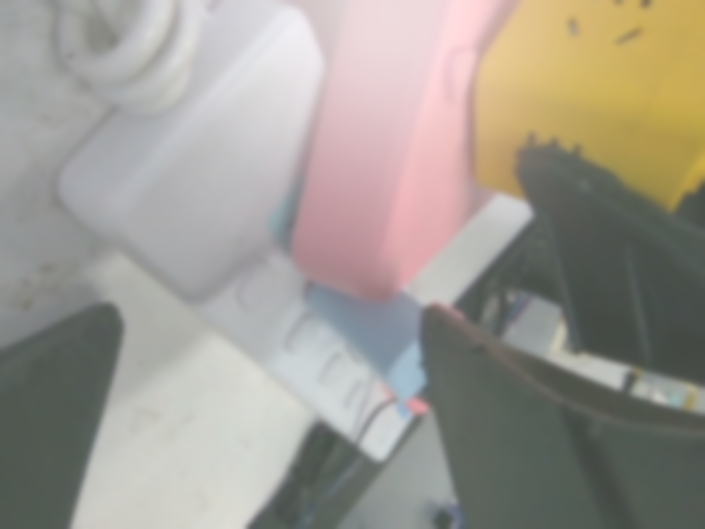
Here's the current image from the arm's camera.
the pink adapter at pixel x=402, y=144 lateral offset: Right: 0.04 m.
